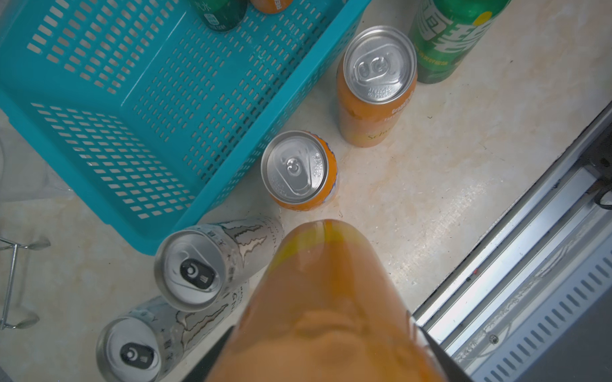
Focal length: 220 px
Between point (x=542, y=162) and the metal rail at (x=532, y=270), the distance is 11.8 cm.
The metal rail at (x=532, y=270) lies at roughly 24.3 cm from the camera.
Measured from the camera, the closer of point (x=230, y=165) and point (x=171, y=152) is point (x=230, y=165).
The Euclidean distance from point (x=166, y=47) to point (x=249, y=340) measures 37.6 cm.
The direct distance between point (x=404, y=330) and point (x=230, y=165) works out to 16.8 cm.
